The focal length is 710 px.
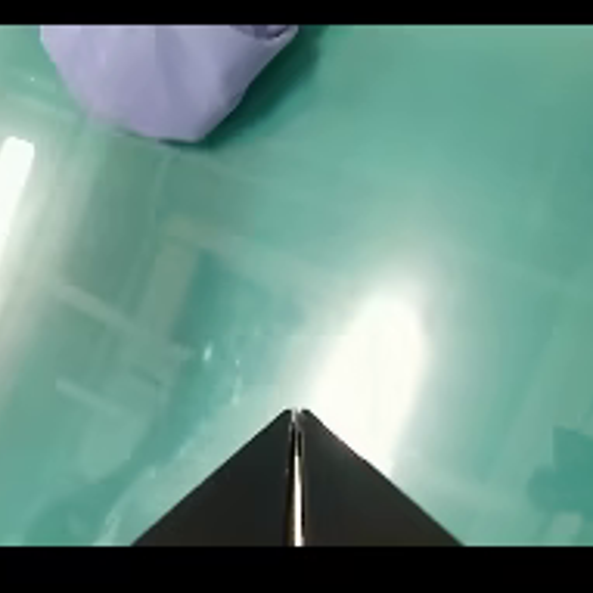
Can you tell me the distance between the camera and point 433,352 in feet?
1.354

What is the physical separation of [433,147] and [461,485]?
19.7 centimetres

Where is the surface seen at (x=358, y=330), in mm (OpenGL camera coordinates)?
(37, -21, -433)

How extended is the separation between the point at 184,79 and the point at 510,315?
25.1 cm

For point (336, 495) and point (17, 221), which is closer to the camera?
point (336, 495)

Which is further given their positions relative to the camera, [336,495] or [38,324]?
[38,324]

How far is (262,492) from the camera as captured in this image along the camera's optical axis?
121mm

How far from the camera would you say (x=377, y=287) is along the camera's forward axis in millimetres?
432

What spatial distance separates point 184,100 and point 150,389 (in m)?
0.196

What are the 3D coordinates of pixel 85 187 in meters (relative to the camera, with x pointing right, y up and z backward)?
(-0.161, 0.083, -0.539)

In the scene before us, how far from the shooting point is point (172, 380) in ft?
1.573

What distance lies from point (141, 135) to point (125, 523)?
0.279m

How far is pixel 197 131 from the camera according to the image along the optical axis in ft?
1.599

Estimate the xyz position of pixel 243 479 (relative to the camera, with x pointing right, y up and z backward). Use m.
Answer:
(-0.009, -0.033, -0.126)

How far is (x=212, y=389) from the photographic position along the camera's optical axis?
46.6 centimetres

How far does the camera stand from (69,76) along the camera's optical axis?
500 millimetres

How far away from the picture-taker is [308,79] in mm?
475

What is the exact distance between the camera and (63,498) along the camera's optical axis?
502 mm

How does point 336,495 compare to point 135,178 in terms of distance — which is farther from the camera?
point 135,178

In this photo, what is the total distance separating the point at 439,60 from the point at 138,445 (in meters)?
0.316

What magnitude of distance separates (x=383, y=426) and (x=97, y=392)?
0.212 metres
